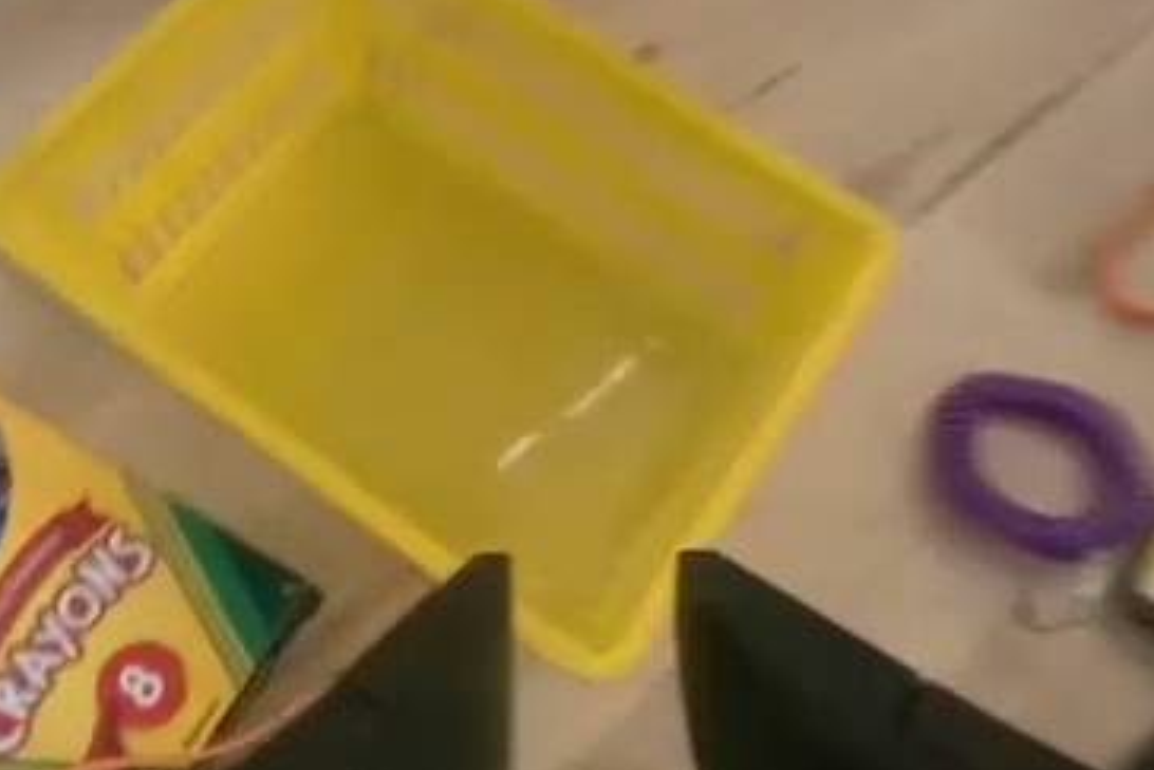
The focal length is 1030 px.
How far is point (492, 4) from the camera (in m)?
0.227
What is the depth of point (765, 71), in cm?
29.3
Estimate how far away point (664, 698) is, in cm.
23.1
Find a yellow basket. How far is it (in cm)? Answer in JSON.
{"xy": [435, 274], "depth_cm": 26.0}
